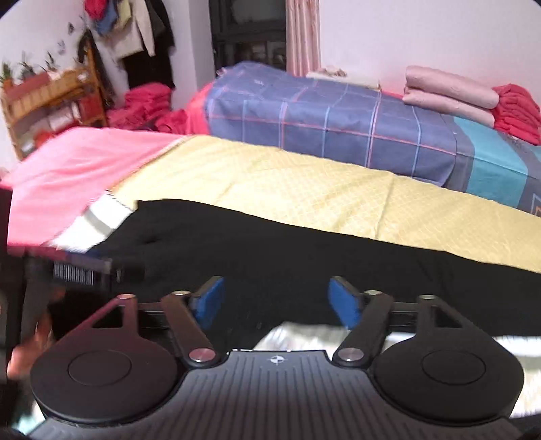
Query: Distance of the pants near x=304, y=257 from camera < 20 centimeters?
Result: No.
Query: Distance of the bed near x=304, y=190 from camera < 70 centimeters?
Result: Yes.
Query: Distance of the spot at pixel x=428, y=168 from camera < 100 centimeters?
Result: Yes.
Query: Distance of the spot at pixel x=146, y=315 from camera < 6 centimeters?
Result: No.
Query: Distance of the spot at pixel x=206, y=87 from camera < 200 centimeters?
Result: Yes.
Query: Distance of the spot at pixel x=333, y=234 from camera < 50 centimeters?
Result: Yes.
